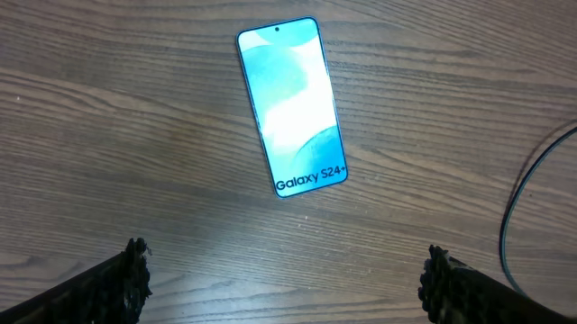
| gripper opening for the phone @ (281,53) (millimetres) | 75 |
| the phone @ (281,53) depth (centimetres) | 26.2 |
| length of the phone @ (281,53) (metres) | 0.155 |
